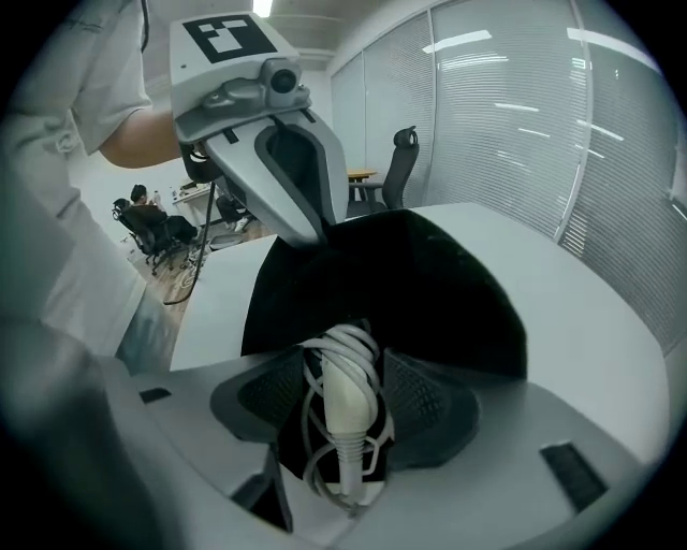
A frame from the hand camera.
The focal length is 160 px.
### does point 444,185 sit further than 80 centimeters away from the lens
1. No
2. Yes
2. Yes

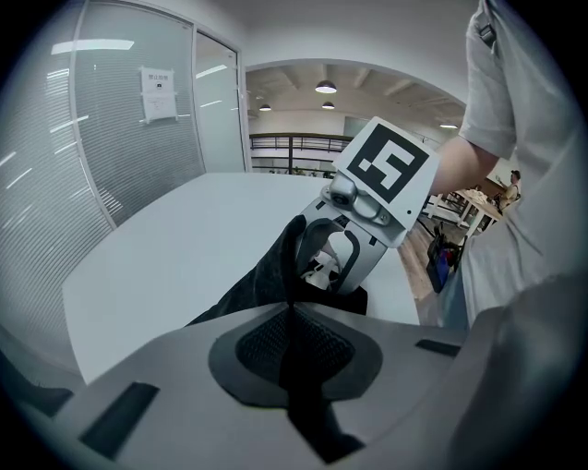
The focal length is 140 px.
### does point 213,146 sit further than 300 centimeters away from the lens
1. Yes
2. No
2. No

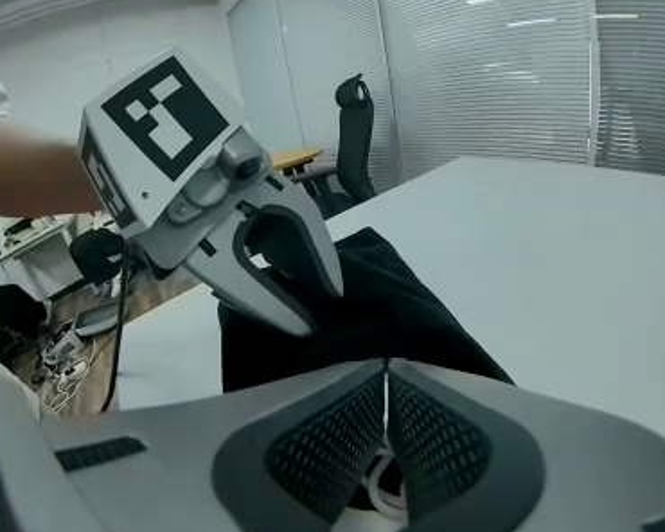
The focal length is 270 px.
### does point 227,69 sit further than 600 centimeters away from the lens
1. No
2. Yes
1. No

